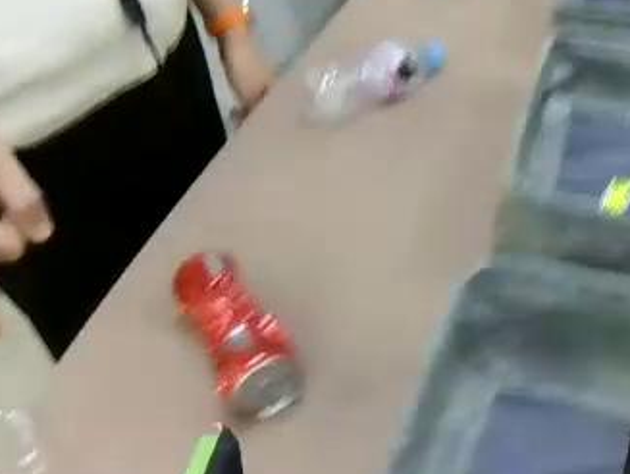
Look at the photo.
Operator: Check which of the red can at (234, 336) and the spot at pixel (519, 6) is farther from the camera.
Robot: the spot at pixel (519, 6)
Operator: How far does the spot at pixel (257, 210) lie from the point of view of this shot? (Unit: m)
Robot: 0.609m
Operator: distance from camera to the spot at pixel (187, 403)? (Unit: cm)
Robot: 46.6cm
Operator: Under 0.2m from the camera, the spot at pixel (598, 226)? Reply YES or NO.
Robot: NO
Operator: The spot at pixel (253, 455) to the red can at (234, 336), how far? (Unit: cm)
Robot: 7.9cm
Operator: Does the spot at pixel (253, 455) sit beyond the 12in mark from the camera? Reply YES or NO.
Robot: YES
